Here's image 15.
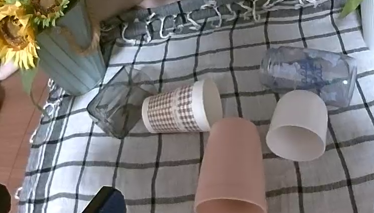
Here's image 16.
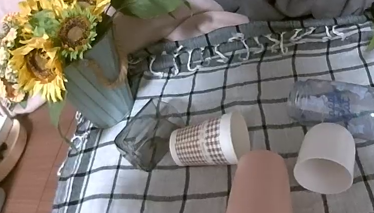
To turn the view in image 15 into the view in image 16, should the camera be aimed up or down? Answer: up
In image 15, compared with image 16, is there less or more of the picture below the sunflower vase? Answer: more
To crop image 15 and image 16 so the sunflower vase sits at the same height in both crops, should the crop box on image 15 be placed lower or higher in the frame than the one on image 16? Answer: higher
